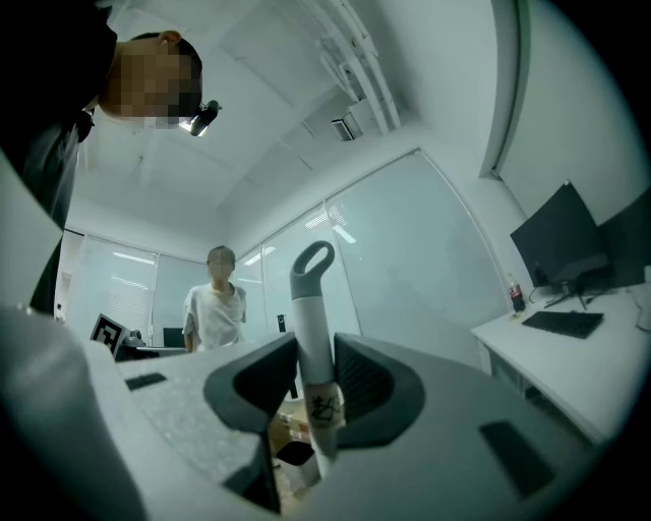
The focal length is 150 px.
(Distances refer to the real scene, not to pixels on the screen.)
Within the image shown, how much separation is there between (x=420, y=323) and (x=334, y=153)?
206.8cm

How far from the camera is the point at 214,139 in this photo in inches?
63.87

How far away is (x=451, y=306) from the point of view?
0.85m

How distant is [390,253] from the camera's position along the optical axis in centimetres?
117.4

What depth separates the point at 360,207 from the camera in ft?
4.61

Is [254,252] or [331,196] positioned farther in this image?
[254,252]

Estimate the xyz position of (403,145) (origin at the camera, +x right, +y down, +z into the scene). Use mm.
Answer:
(818, -1173, 1246)

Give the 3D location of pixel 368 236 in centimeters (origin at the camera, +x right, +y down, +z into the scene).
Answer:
(40.0, -20.6, 130.3)

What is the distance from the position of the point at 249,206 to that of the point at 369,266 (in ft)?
8.14

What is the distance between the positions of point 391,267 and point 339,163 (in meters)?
1.36

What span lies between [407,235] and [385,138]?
1.18m

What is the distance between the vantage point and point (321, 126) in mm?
1861

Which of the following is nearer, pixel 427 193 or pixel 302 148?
pixel 427 193

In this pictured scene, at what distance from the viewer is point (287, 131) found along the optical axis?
1.83 metres

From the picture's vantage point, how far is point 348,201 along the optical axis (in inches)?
58.89

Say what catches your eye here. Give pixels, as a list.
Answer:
- handle [313,336]

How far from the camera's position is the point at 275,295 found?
177.8 centimetres
